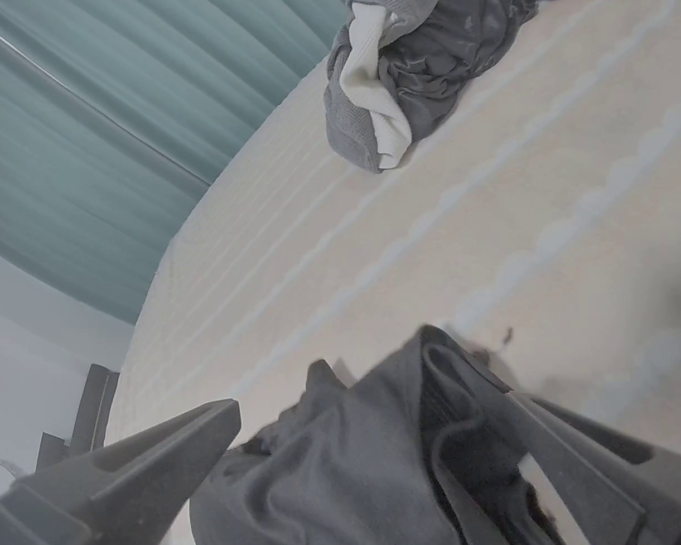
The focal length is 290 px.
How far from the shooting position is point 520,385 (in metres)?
0.11

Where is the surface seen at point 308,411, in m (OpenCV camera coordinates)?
(-0.021, 0.089, 0.176)

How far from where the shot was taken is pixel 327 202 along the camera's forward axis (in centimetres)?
32.5

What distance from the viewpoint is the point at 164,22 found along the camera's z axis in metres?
0.94

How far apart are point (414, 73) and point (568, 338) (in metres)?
0.23

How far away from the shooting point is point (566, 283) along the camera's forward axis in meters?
0.11

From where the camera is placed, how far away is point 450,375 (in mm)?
118

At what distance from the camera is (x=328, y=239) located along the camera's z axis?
285mm

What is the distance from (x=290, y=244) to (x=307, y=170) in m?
0.14

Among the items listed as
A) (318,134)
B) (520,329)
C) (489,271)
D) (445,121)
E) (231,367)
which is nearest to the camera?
(520,329)

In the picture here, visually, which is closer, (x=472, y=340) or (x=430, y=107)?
(x=472, y=340)

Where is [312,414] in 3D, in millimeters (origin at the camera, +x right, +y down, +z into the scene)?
(-18, 89, 172)

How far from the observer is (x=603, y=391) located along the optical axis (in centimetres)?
8.5

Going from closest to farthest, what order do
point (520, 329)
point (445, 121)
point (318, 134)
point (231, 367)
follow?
point (520, 329) < point (445, 121) < point (231, 367) < point (318, 134)

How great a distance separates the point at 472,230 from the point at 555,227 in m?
0.05

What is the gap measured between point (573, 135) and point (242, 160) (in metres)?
1.02

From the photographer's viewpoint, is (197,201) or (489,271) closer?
(489,271)

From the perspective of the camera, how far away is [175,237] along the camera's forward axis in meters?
1.39

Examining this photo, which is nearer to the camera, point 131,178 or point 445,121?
point 445,121

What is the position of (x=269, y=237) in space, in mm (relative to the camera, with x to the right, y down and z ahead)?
(-100, -49, 401)

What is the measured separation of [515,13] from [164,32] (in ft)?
4.98

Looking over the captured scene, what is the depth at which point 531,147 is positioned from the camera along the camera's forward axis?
0.520 ft

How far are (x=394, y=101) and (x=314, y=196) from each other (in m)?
0.16
